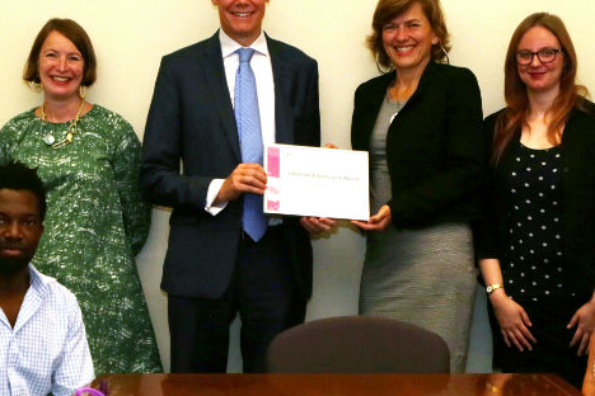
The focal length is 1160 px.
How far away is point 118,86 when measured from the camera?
5.11 meters

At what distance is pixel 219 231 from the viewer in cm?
436

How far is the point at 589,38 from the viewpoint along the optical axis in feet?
16.6

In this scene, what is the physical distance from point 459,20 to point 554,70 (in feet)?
2.54

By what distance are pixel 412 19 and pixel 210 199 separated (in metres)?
1.05

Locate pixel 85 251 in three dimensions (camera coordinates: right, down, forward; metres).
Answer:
(-0.81, 0.21, 4.45)

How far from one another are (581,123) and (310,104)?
105cm

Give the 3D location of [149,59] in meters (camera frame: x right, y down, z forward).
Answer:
(-0.64, -0.61, 5.11)

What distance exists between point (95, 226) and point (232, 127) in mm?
647

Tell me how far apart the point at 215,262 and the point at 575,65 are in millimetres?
1563

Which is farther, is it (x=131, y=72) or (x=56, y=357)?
(x=131, y=72)

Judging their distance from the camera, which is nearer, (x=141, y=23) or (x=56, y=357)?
(x=56, y=357)

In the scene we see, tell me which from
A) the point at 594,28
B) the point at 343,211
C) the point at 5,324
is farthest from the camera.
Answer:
the point at 594,28

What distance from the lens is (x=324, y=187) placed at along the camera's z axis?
426 cm

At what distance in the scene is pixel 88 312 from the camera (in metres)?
4.46

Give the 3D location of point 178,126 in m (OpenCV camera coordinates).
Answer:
(-0.46, -0.28, 4.50)

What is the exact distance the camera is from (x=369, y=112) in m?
4.58

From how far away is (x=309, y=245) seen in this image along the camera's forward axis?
4.64 meters

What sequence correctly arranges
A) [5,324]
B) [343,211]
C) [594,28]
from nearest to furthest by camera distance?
[5,324] < [343,211] < [594,28]

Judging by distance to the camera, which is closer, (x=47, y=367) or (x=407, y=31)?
(x=47, y=367)

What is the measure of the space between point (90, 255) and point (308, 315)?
3.69ft

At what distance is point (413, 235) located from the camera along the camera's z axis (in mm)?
4402

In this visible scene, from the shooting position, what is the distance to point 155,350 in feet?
15.5
